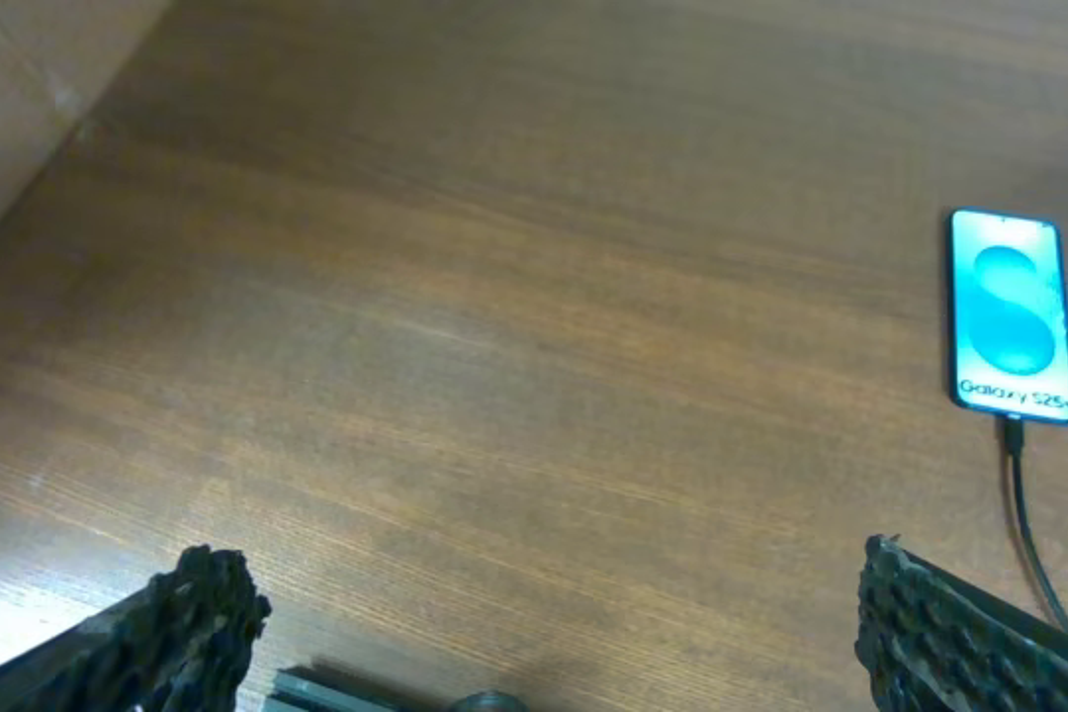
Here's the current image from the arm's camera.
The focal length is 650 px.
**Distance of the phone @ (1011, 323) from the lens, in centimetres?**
~43.4 centimetres

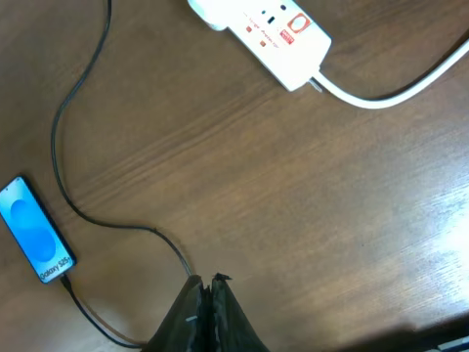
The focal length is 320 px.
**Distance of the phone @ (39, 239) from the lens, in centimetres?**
~47.6 centimetres

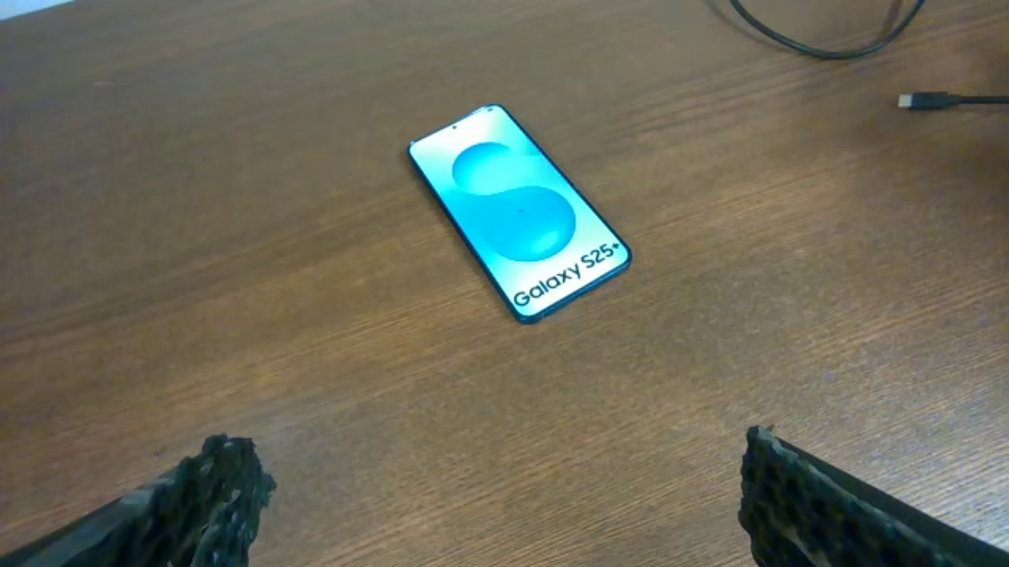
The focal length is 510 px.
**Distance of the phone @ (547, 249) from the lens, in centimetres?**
~29.1 centimetres

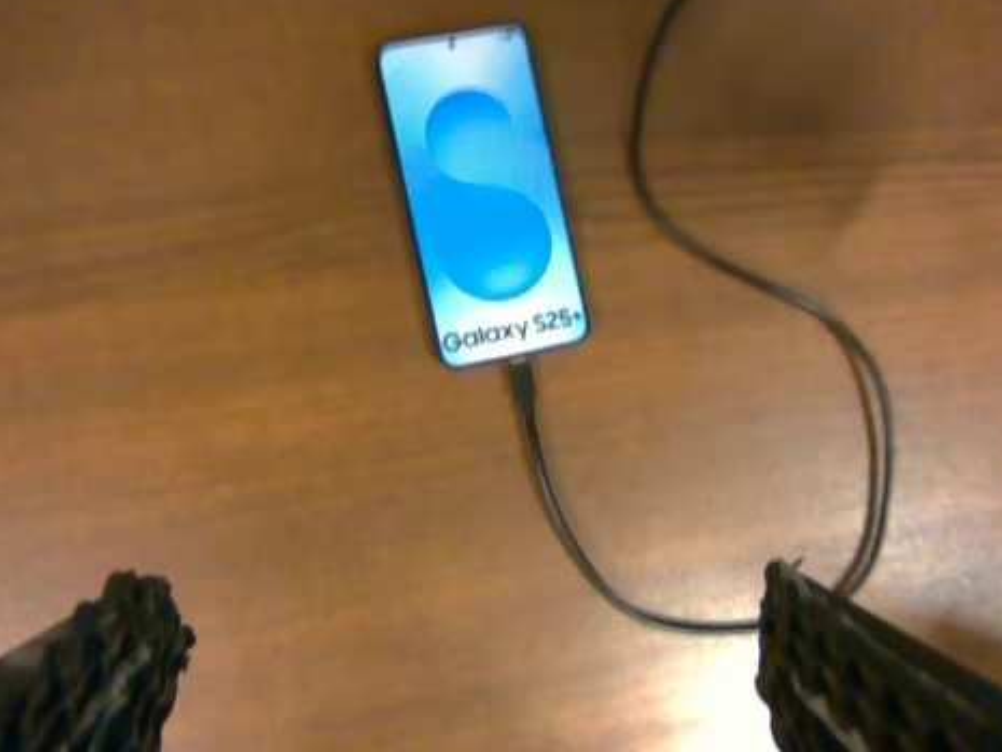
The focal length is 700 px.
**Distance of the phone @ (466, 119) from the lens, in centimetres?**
~34.5 centimetres

